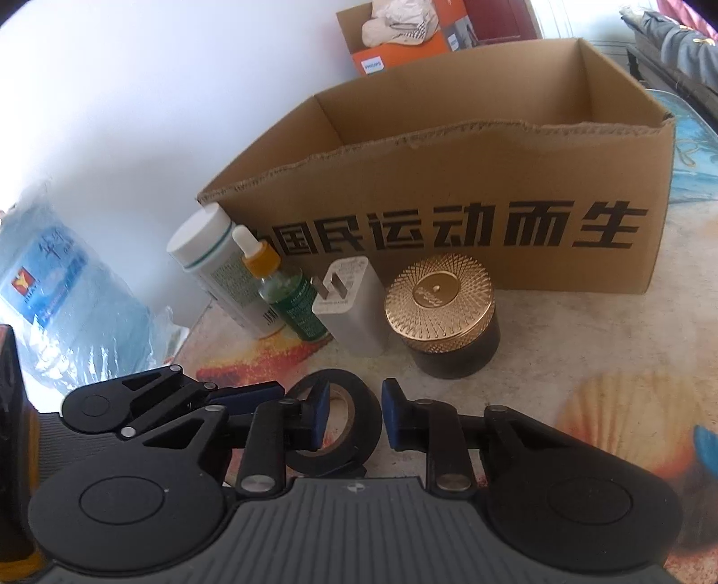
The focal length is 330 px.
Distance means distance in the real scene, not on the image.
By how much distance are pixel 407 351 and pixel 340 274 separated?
6.0 cm

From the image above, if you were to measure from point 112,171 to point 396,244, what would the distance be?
76.6 centimetres

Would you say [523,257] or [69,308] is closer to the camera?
[523,257]

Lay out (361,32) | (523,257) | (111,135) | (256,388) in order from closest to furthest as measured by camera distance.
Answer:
(523,257), (256,388), (111,135), (361,32)

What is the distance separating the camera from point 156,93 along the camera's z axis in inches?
24.58

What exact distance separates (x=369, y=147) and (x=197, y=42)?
0.985 metres

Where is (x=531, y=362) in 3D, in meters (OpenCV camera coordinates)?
(0.092, 0.029, 0.157)

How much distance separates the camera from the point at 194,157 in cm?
76.0

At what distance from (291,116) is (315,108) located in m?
0.043

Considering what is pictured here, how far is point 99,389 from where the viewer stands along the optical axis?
13.9cm

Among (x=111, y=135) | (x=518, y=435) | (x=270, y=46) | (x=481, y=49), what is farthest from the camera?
(x=270, y=46)

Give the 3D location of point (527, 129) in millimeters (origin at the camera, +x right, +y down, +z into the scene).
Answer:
(67, -69, 105)

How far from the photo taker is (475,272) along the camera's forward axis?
155 mm

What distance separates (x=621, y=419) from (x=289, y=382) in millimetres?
202

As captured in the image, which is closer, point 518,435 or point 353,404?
point 518,435

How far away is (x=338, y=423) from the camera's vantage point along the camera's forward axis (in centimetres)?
17.8

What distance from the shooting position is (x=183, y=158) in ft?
2.411

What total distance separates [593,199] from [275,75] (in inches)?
45.37

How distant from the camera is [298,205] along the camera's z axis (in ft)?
0.643

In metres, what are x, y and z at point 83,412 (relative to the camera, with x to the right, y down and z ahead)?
(-0.136, 0.053, 0.120)

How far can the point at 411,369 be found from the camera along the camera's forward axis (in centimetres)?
18.8

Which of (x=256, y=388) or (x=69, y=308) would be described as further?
(x=69, y=308)

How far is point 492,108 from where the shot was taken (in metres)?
0.269
